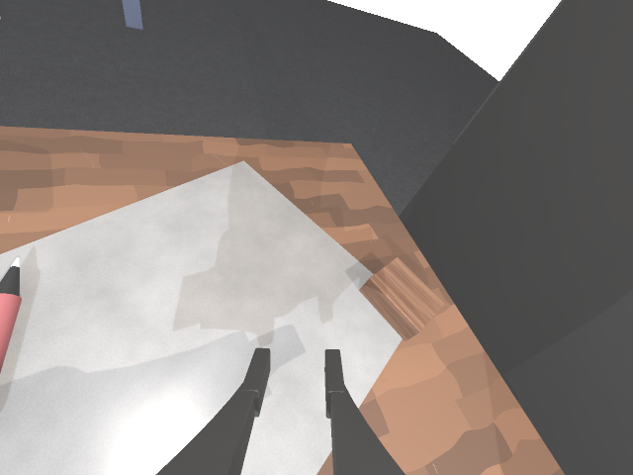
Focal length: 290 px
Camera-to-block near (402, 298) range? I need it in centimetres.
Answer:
22 cm
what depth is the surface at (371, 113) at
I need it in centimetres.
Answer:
223 cm
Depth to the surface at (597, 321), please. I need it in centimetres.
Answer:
34 cm
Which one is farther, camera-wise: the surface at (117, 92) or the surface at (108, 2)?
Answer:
the surface at (108, 2)
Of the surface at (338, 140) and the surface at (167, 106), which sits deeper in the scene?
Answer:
the surface at (338, 140)
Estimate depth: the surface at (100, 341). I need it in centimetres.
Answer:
16 cm
